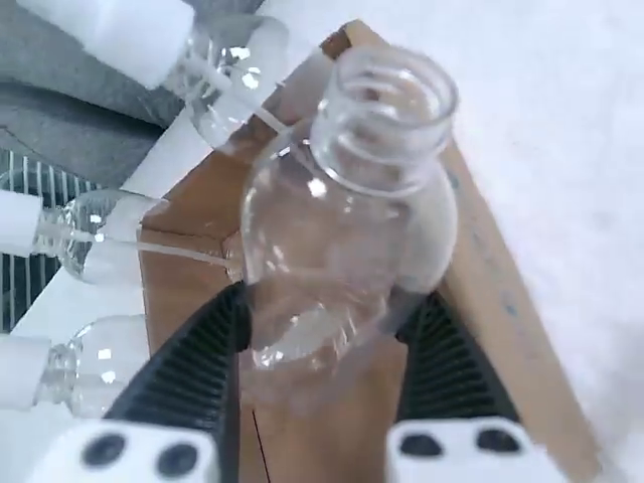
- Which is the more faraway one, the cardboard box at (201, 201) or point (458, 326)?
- I think the cardboard box at (201, 201).
